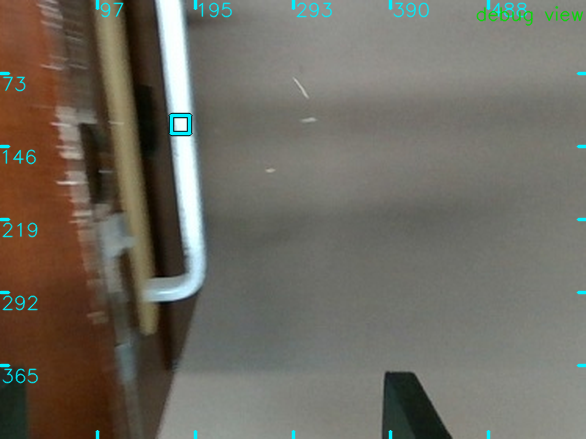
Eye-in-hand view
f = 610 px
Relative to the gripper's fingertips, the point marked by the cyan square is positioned 19 millimeters left, 66 millimeters up and 118 millimeters forward.
